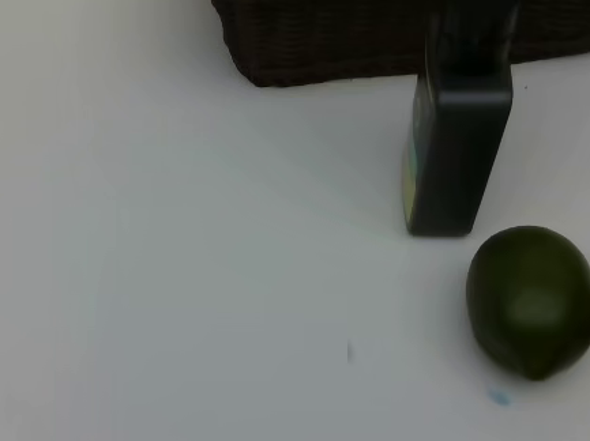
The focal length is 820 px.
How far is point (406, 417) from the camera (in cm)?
38.7
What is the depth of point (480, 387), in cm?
39.5
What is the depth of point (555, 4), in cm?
47.4
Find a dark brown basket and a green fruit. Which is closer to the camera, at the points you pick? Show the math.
Dark brown basket: at (312, 14), depth ≈ 46.1 cm
Green fruit: at (533, 293), depth ≈ 37.0 cm
Comparison: 37.0 < 46.1
Closer to the camera: green fruit
